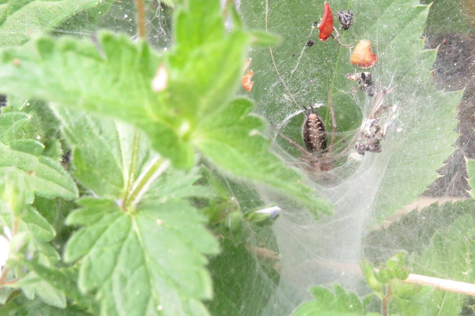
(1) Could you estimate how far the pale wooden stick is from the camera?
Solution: It's about 13.5 centimetres away.
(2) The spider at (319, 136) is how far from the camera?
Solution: That's 15.5 centimetres.
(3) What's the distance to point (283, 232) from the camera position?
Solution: Approximately 15.0 centimetres.
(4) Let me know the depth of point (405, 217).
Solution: 15.7 centimetres.
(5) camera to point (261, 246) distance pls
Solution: 14.8 centimetres from the camera.
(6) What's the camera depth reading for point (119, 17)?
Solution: 16.7 centimetres from the camera.
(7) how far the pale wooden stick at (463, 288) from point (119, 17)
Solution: Best guess: 9.1 centimetres.
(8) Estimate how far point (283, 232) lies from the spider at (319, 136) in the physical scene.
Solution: Straight line: 2.0 centimetres.
